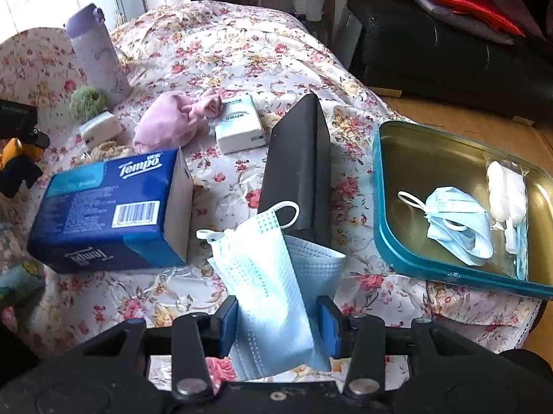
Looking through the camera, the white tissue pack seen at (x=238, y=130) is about 29.4 cm away.
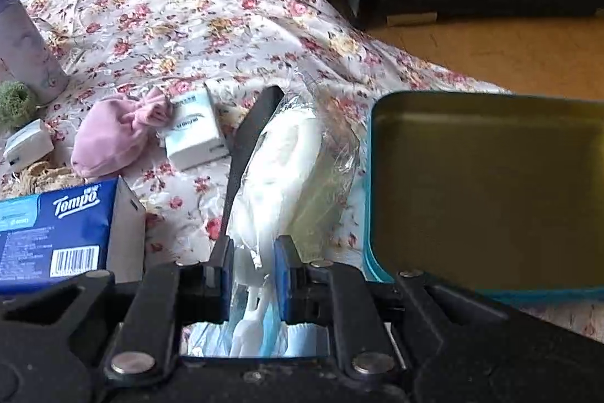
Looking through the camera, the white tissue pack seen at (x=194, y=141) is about 35.0 cm away.
